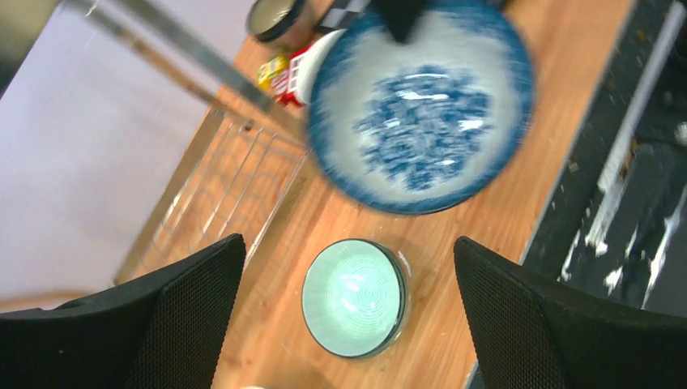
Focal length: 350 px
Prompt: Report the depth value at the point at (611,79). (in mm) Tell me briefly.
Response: 353 millimetres, roughly.

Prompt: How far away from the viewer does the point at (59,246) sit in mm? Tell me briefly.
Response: It's 654 millimetres away.

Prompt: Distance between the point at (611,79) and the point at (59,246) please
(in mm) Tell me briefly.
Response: That's roughly 896 millimetres.

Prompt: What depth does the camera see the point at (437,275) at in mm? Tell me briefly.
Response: Around 378 millimetres.

